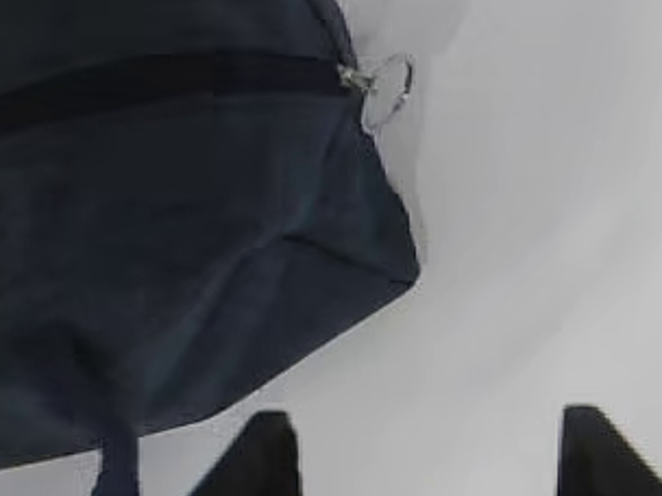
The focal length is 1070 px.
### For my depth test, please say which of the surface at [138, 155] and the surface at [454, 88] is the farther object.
The surface at [454, 88]

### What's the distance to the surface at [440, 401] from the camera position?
Roughly 40.5 centimetres

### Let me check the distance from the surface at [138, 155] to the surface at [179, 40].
Roughly 3.3 centimetres

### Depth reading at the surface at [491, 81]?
Roughly 41.7 centimetres

